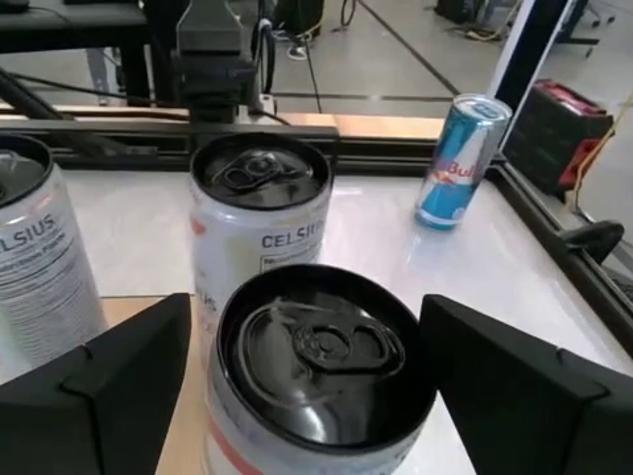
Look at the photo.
Question: which direction should the robot hand go, and how much, to face the blue-tabbed can at (479, 114) straight on
In centimeters, please.
Answer: right by 18.3 cm / up by 2.6 cm

Question: Vertical misalignment, gripper frame, to the dark-topped can at (261, 176): how much and which way, in centimeters?
Answer: up by 2.0 cm

Question: How far is the dark-topped can at (261, 176) laterally from where the fingertips are, in centimeters?
Answer: left by 1.5 cm

Question: Along the approach axis only, how far from the fingertips to the dark-topped can at (261, 176), in centimeters?
Answer: 6.9 cm

